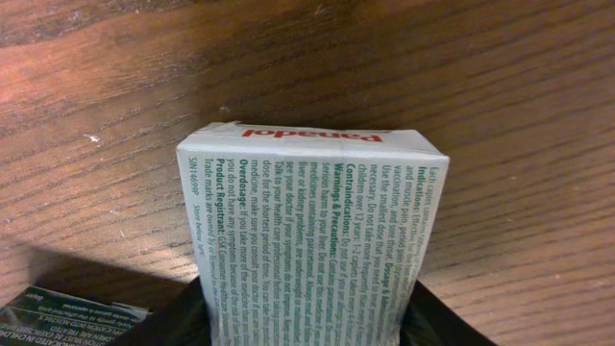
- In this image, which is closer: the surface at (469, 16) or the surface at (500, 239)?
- the surface at (469, 16)
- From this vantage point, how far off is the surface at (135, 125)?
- about 83 millimeters
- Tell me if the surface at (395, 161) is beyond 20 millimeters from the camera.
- yes
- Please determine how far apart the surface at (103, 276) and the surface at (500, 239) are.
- about 125 millimeters
